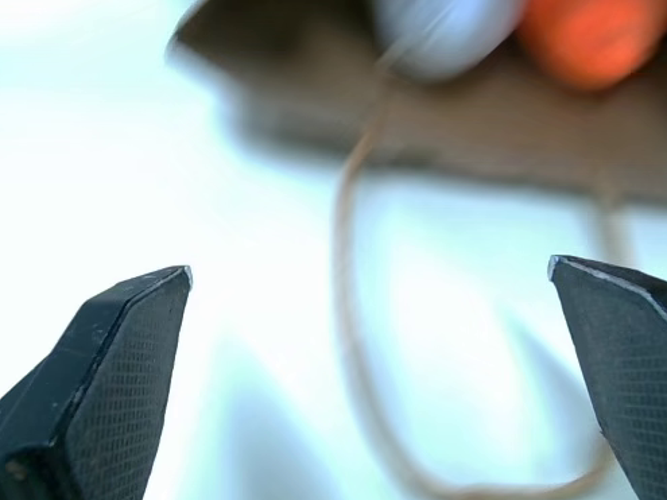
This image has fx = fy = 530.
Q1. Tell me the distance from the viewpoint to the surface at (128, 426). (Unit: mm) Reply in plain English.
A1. The camera is separated from the surface at (128, 426) by 74 millimeters.

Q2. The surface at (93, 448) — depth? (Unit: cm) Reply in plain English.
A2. In this image, the depth of the surface at (93, 448) is roughly 6.4 centimeters.

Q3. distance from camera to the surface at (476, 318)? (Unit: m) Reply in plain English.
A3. The z-distance from the camera to the surface at (476, 318) is 0.147 meters.

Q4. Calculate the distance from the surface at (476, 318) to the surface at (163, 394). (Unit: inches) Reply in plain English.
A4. In the real scene, the surface at (476, 318) and the surface at (163, 394) are separated by 3.5 inches, point to point.

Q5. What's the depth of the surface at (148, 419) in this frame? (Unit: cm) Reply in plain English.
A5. The range from the camera to the surface at (148, 419) is 8.2 centimeters.

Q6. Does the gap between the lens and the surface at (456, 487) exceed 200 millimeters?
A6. no

